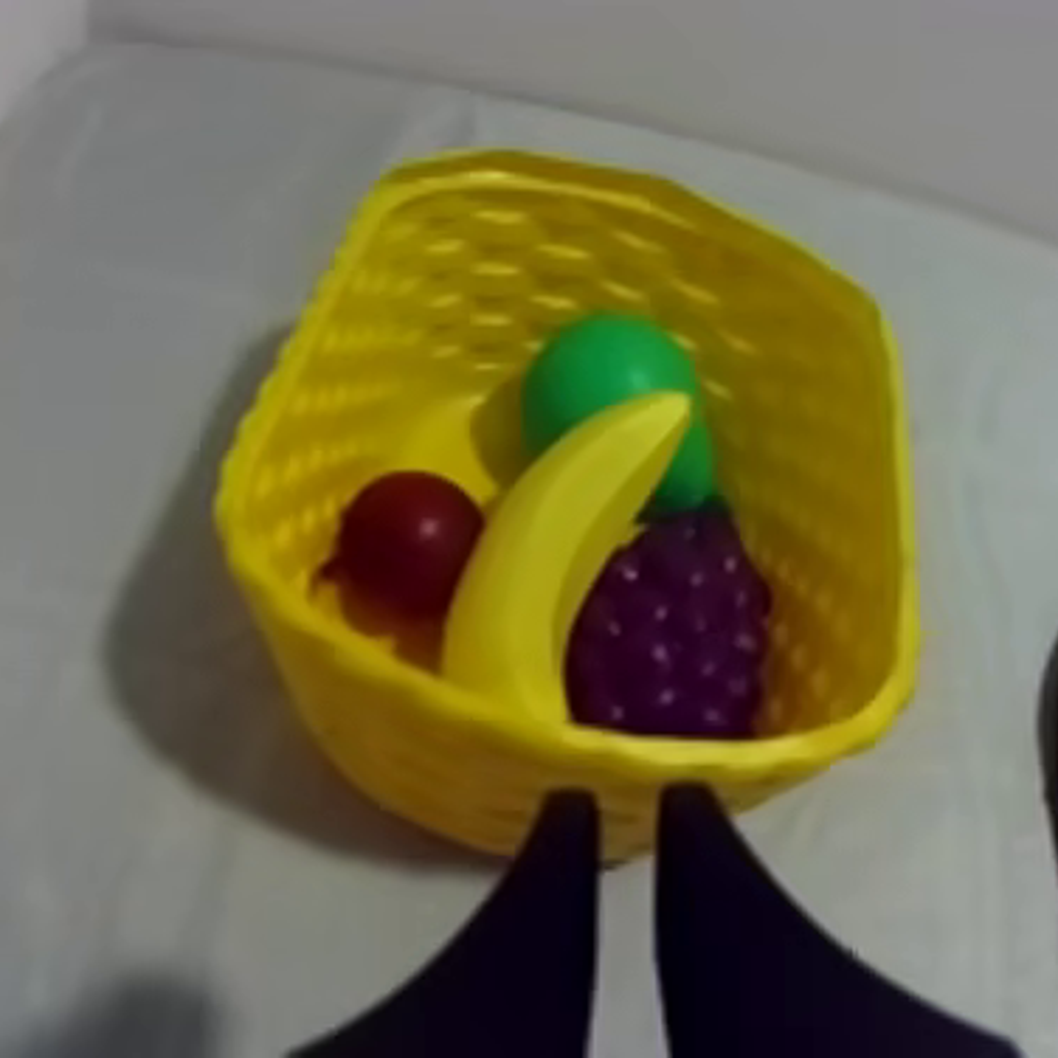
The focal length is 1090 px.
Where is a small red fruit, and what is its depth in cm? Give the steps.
Position in the image: (409, 536)
Opposite edges: (377, 600), (433, 474)
Size in the image = sqrt((433 - 377)^2 + (600 - 474)^2) = 138 px
Physical size: about 4.5 cm
Distance from the camera = focal length * physical size / size in the image = 1090 * 4.5 / 138 = 35.5 cm
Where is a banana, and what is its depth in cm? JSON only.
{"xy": [555, 550], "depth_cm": 33.1}
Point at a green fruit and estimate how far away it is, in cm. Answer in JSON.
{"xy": [603, 381], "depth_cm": 38.0}
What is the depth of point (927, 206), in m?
0.64
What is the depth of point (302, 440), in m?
0.33
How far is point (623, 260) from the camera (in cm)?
40.8
